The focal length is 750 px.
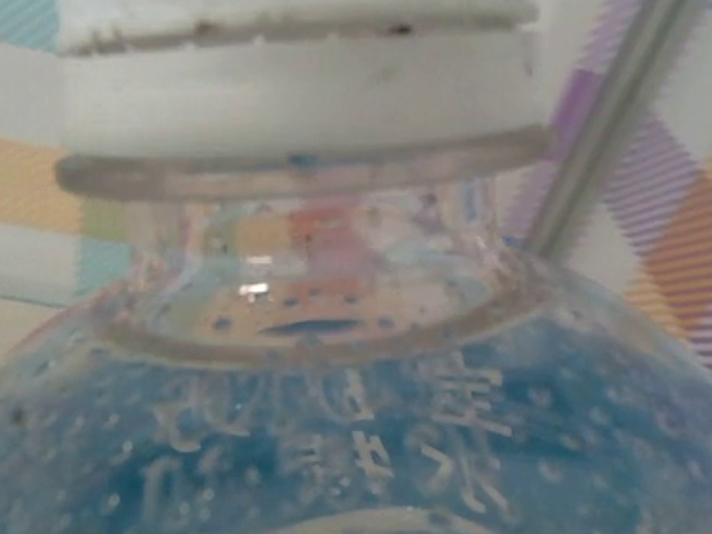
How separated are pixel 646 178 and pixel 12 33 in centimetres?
51.6

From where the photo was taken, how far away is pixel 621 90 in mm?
617

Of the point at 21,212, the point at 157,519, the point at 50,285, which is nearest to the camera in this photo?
the point at 157,519

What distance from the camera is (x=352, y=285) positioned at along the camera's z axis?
83mm

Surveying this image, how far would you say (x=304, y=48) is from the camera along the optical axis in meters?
0.075

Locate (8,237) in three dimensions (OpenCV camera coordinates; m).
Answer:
(-0.325, -0.028, 0.693)

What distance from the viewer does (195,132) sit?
7.7 centimetres

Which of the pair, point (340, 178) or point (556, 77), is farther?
point (556, 77)

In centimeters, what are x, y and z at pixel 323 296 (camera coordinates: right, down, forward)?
(-0.4, 0.3, 8.3)

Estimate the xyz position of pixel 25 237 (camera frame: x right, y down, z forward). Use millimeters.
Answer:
(-310, -28, 695)

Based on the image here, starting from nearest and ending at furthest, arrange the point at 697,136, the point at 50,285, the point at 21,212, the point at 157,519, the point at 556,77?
1. the point at 157,519
2. the point at 697,136
3. the point at 556,77
4. the point at 21,212
5. the point at 50,285

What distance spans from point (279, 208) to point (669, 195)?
1.821 ft

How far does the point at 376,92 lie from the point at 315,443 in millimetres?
36

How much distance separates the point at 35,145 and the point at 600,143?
1.590ft

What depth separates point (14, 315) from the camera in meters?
0.703

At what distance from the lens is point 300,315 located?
3.22 inches

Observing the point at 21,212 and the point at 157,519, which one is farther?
the point at 21,212

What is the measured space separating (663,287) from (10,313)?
576 mm

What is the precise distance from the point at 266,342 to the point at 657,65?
59.9cm

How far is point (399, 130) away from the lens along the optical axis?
7.9cm

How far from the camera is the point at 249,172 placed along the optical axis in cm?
7.8

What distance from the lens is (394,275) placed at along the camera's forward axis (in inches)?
3.32

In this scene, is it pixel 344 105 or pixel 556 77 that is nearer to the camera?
pixel 344 105
